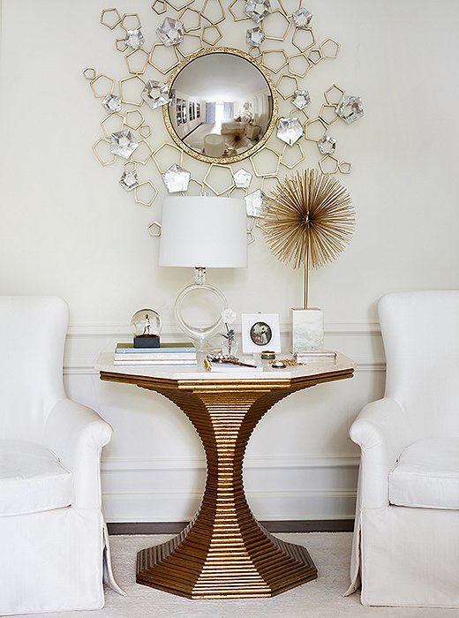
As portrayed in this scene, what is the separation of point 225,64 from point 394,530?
1.86 meters

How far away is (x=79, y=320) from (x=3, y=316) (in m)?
0.38

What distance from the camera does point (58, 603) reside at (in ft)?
7.98

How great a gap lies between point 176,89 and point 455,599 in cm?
211

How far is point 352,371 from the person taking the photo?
2707 mm

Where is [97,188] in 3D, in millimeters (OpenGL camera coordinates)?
(-532, 485, -3197)

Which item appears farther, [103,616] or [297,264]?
[297,264]

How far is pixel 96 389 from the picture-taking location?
323 centimetres

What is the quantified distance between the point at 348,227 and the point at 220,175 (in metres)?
0.56

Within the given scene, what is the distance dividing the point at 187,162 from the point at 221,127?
194 mm

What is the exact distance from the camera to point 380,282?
3.27m

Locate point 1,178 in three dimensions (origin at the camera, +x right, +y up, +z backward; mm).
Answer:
(-915, 522, -3182)

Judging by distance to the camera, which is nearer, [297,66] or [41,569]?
[41,569]

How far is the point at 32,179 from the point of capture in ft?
10.5

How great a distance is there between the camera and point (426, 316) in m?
2.96

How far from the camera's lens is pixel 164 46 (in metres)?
3.16

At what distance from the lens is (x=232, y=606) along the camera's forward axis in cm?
251

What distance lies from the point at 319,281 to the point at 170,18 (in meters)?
1.21

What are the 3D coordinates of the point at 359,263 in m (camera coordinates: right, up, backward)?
(0.54, 0.19, -3.26)

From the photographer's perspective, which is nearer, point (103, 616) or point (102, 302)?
point (103, 616)

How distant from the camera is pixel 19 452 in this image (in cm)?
262
